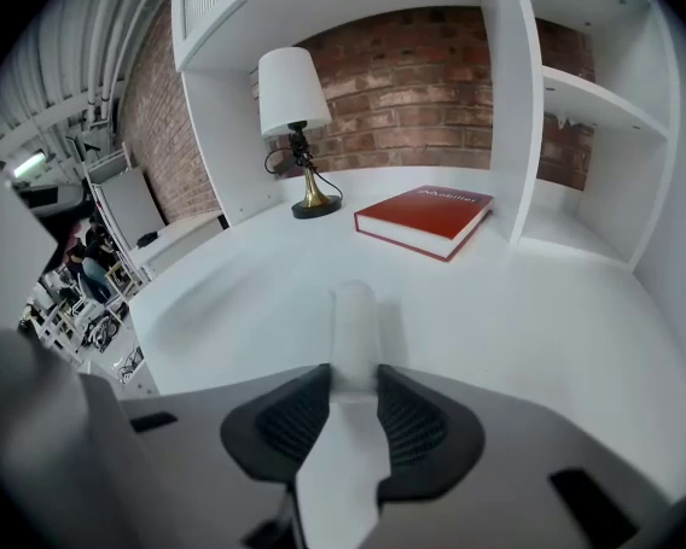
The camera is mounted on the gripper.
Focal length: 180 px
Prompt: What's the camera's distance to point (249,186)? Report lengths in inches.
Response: 21.7

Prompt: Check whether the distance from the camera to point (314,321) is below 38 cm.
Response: yes

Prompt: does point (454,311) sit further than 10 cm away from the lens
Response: yes

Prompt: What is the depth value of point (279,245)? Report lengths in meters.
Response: 0.338

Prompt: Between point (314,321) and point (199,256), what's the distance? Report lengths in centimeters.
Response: 39.7

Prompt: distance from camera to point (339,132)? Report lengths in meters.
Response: 0.498

